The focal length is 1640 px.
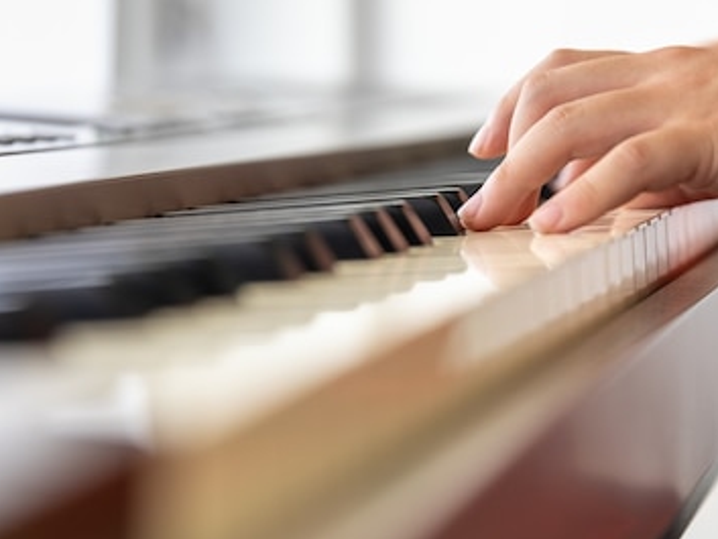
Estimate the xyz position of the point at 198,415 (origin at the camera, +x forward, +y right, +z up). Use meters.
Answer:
(0.28, -0.03, -0.02)

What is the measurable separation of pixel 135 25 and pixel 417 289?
1559mm

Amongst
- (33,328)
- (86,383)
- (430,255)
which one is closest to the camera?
(86,383)

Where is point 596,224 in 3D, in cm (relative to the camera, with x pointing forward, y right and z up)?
(66, 10, 2)

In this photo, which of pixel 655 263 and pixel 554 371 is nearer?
pixel 554 371

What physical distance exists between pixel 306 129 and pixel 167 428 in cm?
78

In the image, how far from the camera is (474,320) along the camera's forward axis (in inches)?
16.3

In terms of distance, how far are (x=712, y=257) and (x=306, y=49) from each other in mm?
1535

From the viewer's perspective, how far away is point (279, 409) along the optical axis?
29 centimetres

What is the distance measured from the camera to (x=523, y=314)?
46 centimetres

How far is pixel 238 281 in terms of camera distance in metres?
0.45

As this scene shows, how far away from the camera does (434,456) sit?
361mm

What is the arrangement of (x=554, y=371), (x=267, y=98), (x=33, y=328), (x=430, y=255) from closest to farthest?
(x=33, y=328)
(x=554, y=371)
(x=430, y=255)
(x=267, y=98)

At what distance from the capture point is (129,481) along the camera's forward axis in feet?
0.82

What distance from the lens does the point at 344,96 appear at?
149cm

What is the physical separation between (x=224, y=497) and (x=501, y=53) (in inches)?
80.8

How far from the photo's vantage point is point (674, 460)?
23.8 inches

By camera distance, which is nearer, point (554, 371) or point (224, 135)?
point (554, 371)

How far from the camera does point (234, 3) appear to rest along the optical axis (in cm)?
220

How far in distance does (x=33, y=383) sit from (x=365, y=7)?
2108mm

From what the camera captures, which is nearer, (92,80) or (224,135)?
(224,135)

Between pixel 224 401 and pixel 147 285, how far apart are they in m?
0.11

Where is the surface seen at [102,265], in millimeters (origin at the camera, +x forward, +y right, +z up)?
(430, -67, 1)
